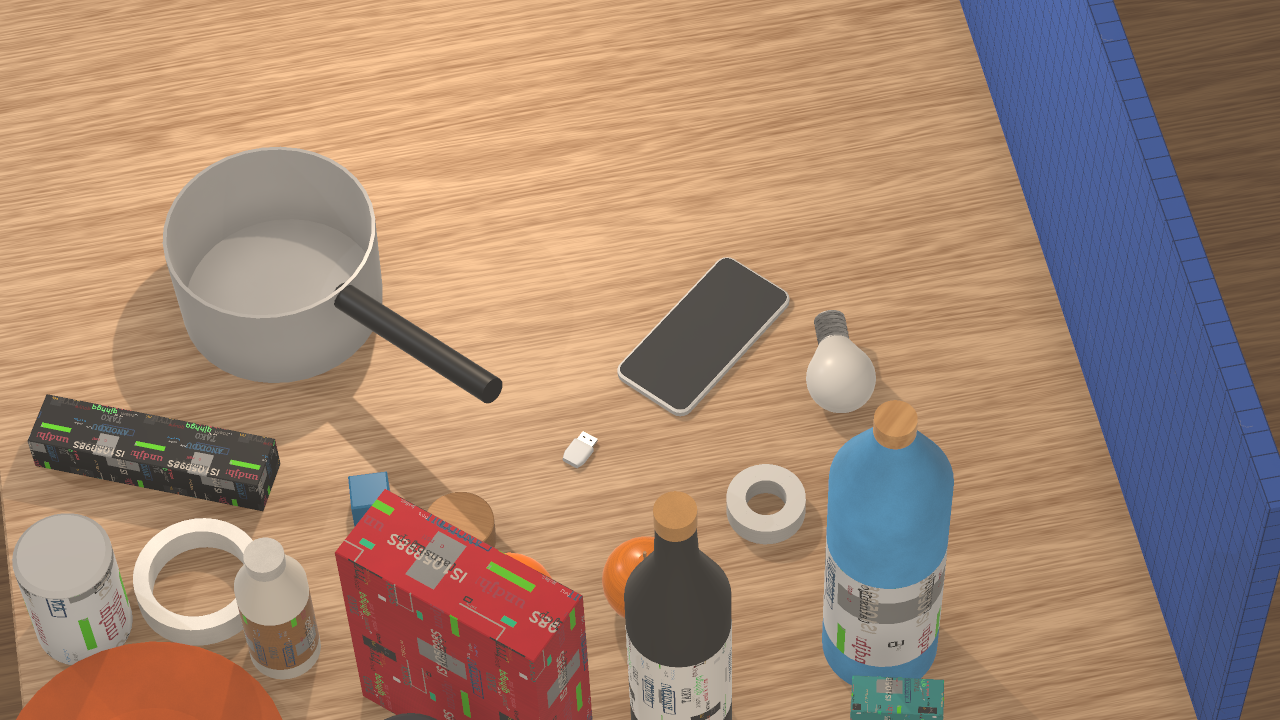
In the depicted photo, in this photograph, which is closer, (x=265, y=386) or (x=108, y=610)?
(x=108, y=610)

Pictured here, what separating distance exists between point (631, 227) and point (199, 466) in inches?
16.65

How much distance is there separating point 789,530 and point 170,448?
1.603 ft

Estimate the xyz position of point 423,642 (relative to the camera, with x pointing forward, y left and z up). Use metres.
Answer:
(2.350, 0.155, -0.202)

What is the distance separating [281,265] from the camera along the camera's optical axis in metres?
2.719

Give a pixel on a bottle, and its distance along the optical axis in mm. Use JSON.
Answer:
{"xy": [886, 549], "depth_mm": 2313}

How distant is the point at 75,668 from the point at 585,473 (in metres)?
0.425

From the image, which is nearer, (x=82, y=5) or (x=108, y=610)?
(x=108, y=610)

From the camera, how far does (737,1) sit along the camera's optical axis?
2872mm

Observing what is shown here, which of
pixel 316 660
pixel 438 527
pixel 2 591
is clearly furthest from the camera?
pixel 2 591

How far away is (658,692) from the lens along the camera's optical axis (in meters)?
2.369

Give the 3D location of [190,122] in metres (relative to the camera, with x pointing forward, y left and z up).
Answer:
(2.811, 0.384, 0.203)

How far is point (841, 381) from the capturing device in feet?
8.485

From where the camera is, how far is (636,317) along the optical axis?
2.686 metres

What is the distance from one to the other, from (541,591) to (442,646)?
0.092 meters

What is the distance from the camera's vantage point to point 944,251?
2715mm

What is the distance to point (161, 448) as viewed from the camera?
2.580 meters

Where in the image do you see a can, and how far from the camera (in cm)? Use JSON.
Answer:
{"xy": [72, 587], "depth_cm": 242.8}

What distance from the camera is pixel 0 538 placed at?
369.2 cm
